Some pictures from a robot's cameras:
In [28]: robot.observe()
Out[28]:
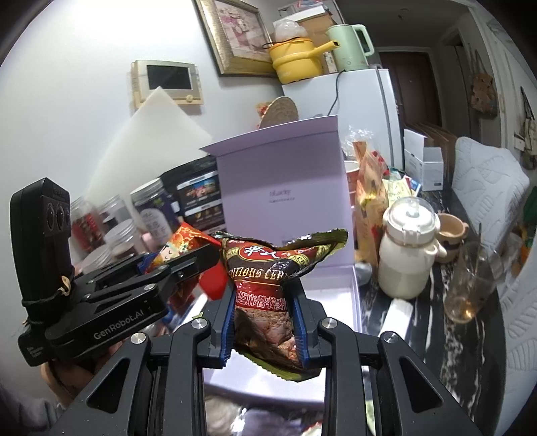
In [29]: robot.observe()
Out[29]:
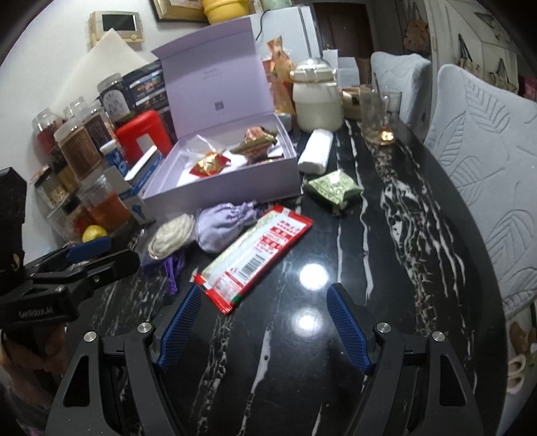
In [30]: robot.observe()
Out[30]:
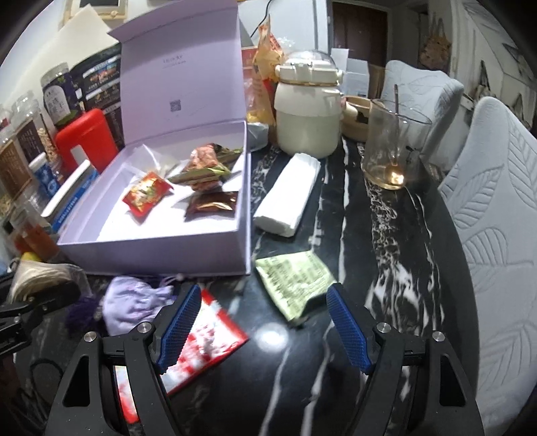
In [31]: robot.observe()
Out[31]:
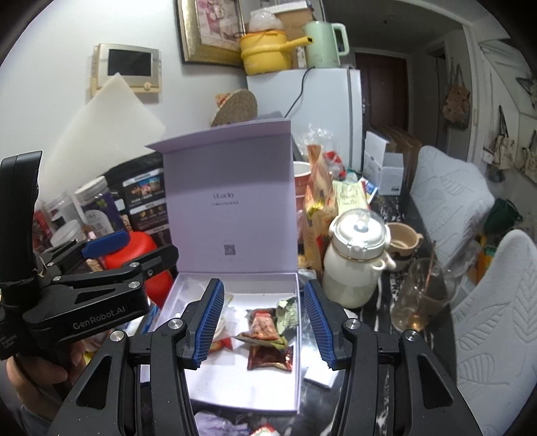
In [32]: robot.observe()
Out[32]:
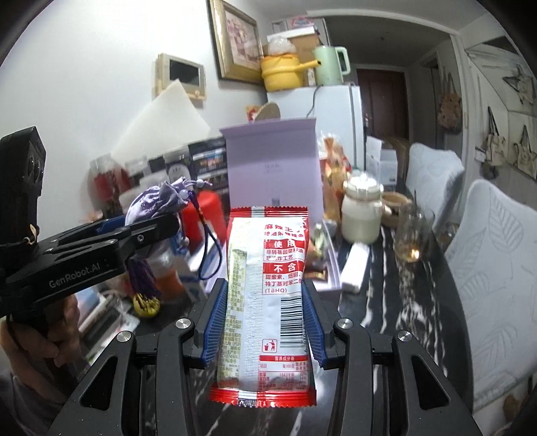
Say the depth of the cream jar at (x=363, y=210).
That's 402 millimetres.
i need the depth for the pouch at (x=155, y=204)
Estimated at 142 millimetres.
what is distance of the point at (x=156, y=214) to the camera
143 millimetres.
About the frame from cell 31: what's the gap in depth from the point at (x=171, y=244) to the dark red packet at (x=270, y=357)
The dark red packet at (x=270, y=357) sits 106 millimetres further back.
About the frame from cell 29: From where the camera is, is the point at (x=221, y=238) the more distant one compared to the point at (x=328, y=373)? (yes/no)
yes
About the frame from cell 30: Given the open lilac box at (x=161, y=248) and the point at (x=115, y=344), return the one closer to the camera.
The point at (x=115, y=344) is closest.
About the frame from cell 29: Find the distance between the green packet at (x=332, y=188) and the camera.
243 millimetres from the camera.
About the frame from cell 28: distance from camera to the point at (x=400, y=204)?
258 millimetres, roughly.
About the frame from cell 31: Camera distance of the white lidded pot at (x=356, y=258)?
Its depth is about 257 millimetres.
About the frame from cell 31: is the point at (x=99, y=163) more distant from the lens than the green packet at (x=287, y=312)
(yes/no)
yes
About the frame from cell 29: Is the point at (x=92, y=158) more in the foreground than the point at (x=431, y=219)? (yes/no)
no
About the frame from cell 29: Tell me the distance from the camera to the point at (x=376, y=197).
Its depth is about 241 millimetres.
